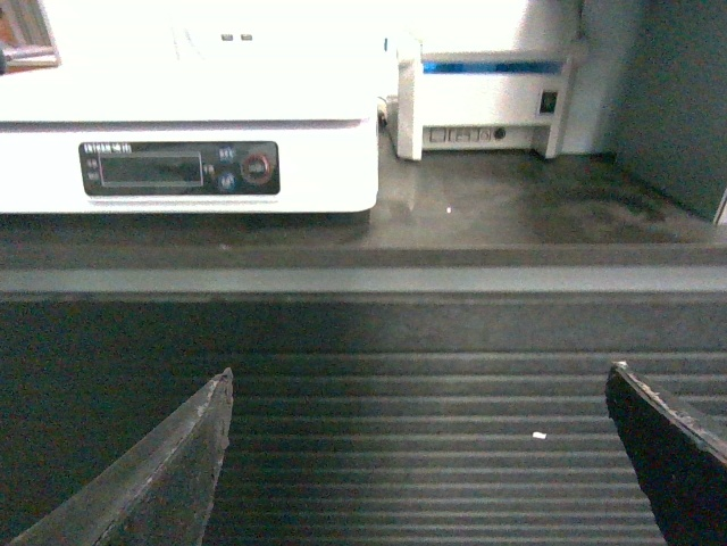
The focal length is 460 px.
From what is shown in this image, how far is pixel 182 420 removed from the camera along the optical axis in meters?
0.084

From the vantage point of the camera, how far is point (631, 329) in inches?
13.38

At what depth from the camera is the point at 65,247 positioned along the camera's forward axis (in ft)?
1.023

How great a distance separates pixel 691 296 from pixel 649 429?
303 mm

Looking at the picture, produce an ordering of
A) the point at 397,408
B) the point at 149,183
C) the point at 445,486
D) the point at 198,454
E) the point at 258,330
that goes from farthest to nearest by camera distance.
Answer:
the point at 445,486 > the point at 397,408 > the point at 258,330 > the point at 149,183 > the point at 198,454

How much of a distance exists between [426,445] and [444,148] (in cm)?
31.5

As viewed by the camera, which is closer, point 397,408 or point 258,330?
point 258,330

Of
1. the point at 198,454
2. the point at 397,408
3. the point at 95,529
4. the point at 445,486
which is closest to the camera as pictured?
the point at 95,529

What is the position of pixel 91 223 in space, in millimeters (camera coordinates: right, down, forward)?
(-213, -45, 346)

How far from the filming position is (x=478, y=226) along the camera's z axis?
1.117 feet

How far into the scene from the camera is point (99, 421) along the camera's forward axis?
37.2 cm

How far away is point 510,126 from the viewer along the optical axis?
479mm

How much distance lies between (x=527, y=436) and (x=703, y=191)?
238 mm

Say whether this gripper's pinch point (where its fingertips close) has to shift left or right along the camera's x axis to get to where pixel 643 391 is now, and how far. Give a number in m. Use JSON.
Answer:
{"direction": "right", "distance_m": 0.043}

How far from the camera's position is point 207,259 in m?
0.312

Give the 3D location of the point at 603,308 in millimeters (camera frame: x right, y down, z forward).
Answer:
(169, 19, 333)

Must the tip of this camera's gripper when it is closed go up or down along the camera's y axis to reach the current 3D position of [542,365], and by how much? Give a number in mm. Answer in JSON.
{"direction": "down", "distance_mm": 41}

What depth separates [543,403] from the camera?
371mm

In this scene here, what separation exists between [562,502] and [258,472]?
0.282 meters

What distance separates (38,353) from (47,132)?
0.164 metres

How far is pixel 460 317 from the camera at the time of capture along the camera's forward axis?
0.336m

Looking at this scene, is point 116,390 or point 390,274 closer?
point 390,274

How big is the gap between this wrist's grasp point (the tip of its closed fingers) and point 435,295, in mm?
231

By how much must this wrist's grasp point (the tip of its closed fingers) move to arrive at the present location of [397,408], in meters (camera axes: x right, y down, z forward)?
(0.011, 0.080, 0.271)

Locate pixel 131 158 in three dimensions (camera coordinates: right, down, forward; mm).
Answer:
(-156, -81, 296)

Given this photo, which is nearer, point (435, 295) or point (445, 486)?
point (435, 295)

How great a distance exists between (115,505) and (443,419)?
33.7cm
